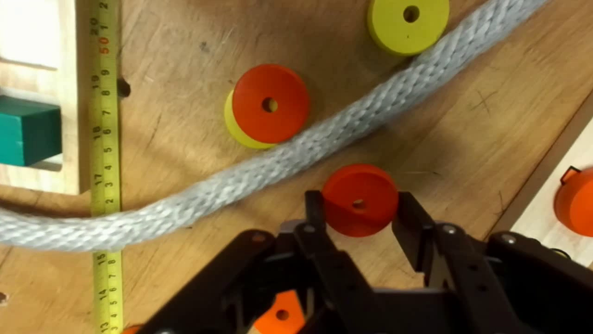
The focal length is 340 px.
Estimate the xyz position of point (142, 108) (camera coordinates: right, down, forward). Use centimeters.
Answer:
(-8.2, -3.2, 17.9)

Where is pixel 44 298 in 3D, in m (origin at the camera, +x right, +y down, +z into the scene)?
(-0.159, 0.081, 0.214)

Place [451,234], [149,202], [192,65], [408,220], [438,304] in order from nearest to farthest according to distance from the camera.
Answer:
1. [438,304]
2. [451,234]
3. [408,220]
4. [192,65]
5. [149,202]

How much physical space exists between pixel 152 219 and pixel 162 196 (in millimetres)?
24

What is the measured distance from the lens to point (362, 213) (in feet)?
0.538

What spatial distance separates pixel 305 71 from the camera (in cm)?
17.4

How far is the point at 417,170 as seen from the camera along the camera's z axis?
0.621 feet

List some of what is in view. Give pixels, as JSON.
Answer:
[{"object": "rope", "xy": [301, 155]}, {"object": "orange ring", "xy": [360, 190]}]

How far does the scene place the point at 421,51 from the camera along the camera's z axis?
6.42 inches

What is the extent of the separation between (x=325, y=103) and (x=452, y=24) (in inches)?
2.85

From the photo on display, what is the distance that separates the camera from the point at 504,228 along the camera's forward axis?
0.191 m

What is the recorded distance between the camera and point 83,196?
192mm

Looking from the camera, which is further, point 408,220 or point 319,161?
point 319,161

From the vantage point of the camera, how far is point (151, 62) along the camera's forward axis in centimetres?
17.2

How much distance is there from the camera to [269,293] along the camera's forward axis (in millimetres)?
119

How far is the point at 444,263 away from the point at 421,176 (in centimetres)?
9.5

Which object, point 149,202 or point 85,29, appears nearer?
point 85,29
